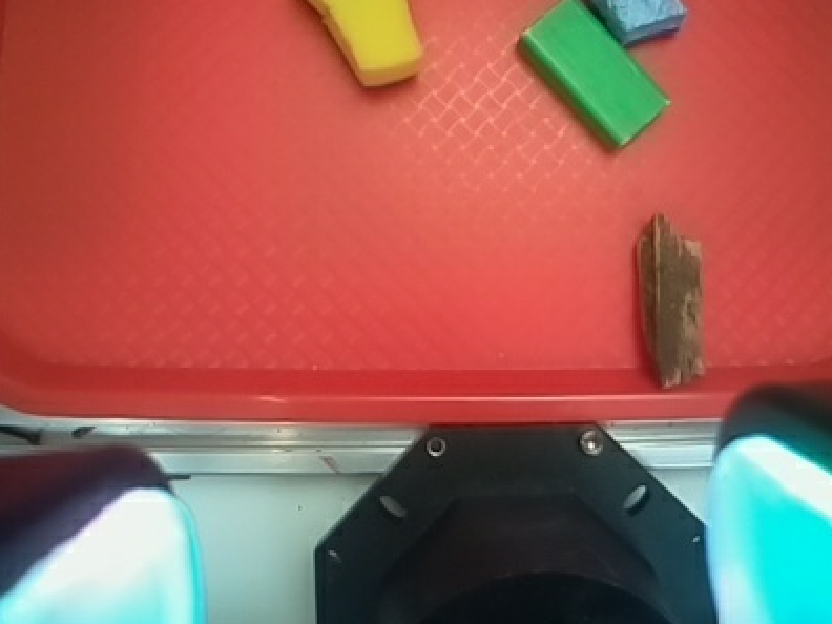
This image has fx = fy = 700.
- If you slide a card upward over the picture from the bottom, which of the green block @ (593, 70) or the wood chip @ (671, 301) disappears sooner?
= the wood chip
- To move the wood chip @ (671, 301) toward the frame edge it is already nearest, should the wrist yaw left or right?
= left
